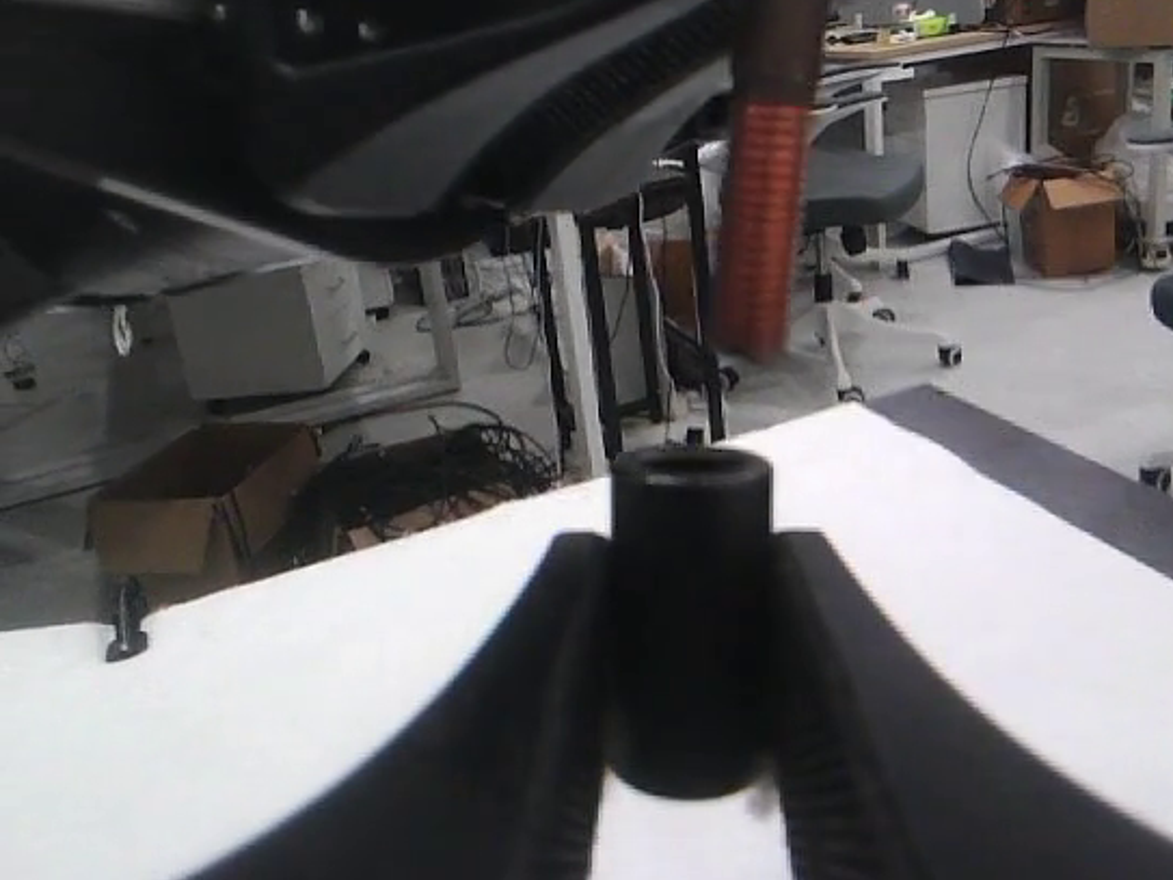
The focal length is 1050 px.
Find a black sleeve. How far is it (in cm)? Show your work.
Pixel: (690, 615)
Endpoints: (692, 446), (692, 798)
Size in the image = 798 - 446 = 352 px
Physical size: about 3.5 cm
Distance = focal length * physical size / size in the image = 1050 * 3.5 / 352 = 10.4 cm
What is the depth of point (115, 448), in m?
2.830
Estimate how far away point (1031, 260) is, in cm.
323.8
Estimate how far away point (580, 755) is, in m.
0.091
